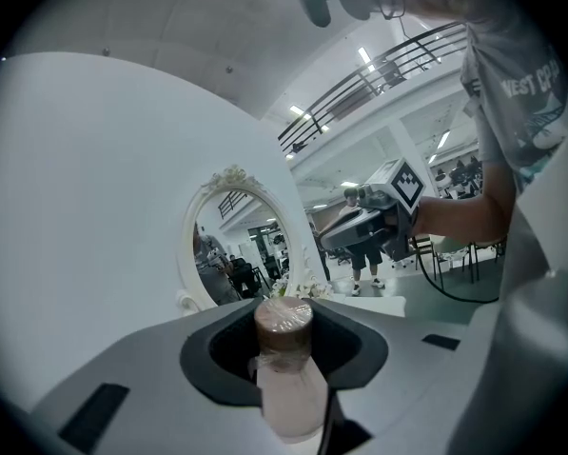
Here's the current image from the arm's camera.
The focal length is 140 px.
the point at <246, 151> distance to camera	0.69 m
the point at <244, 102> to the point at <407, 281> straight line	5.79 m
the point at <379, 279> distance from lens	2.00 m
